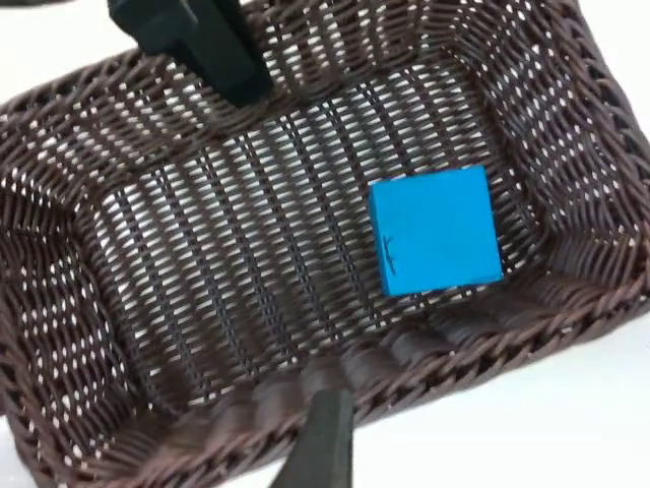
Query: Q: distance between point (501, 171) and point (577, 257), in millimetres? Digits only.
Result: 82
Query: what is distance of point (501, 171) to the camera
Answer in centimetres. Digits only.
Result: 38.7
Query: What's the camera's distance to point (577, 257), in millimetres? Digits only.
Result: 329
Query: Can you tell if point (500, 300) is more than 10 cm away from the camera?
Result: Yep.
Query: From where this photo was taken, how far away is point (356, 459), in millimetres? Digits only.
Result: 380
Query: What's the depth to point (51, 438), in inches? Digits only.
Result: 11.3
